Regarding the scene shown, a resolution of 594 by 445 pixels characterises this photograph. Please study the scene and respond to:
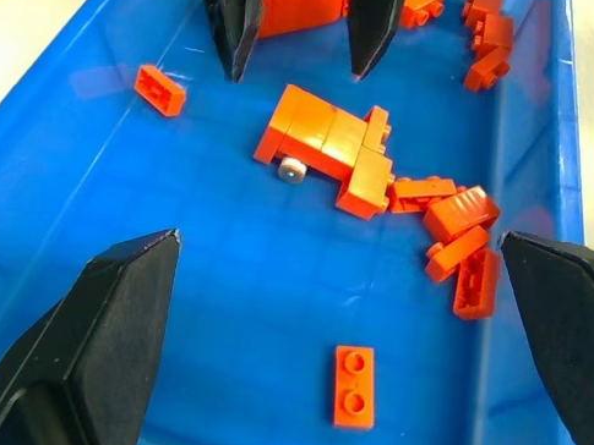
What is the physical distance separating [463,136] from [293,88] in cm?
9.9

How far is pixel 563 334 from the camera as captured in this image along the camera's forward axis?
80 mm

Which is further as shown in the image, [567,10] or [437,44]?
[437,44]

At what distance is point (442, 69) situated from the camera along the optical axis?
29.2 cm

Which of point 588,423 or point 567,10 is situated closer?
point 588,423

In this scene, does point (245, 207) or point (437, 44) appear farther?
point (437, 44)

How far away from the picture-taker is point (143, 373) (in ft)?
0.261

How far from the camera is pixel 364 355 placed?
7.49 inches

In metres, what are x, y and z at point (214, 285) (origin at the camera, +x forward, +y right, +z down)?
(0.213, -0.036, 0.028)

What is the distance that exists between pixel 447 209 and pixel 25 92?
0.186 metres

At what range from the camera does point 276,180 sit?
243 millimetres

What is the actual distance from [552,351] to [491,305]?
0.124 meters

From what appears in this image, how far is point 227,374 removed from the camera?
0.193 metres

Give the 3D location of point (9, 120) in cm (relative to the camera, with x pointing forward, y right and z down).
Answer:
(18.4, -11.0, -3.9)

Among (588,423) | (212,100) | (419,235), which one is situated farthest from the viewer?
(212,100)

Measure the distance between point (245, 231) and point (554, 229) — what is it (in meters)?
0.129

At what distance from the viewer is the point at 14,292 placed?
0.661 ft

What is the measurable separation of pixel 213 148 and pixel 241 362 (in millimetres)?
112

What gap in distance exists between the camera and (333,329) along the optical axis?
0.673 ft

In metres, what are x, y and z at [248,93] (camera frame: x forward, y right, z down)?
(0.273, -0.028, -0.073)

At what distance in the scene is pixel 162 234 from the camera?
9.3 centimetres

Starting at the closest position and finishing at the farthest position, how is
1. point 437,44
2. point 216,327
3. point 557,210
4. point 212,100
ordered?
point 557,210 → point 216,327 → point 212,100 → point 437,44

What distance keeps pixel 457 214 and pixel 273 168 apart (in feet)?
0.303
